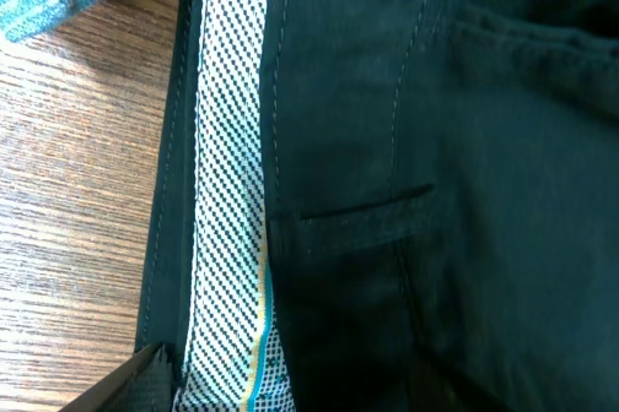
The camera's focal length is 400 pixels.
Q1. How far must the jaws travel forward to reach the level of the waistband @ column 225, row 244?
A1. 1.2cm

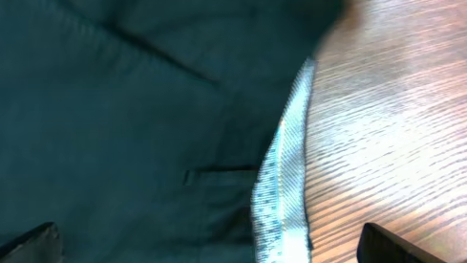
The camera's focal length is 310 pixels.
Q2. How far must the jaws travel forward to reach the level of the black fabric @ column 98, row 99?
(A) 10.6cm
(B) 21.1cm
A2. A

